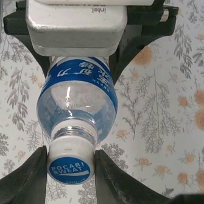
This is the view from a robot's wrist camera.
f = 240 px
Q1. How far left/right must the TCP travel to sit in line with the bottle at (76, 97) in mm?
A1. 3 right

Q2. If we only count the gripper's forward direction, how far is the bottle at (76, 97) from the fingertips in mm?
A2. 40

Q3. Estimate the camera's range to the white cap at (71, 159). I need it in mm.
A3. 137

